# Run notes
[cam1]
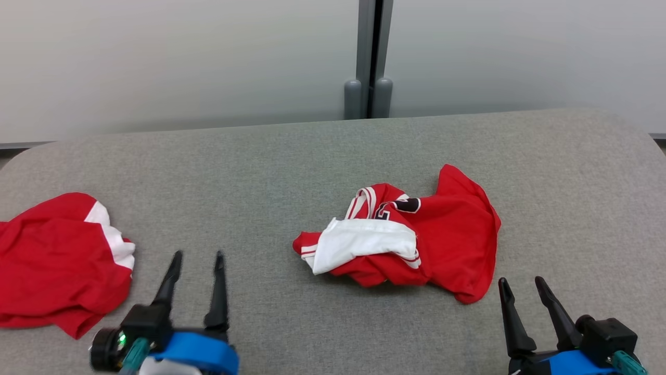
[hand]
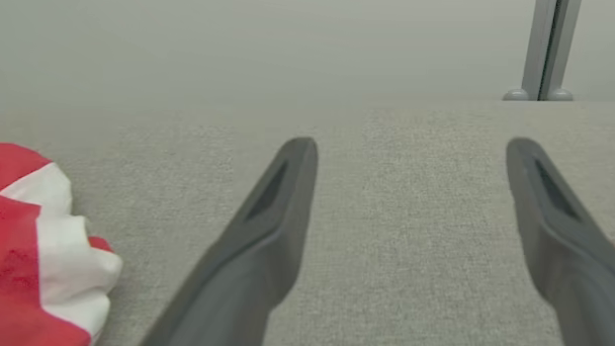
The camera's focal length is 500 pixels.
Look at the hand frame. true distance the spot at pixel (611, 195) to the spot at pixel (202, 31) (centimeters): 58
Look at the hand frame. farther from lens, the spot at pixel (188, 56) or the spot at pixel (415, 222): spot at pixel (188, 56)
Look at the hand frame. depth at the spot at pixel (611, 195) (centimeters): 28
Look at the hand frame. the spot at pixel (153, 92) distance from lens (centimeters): 77
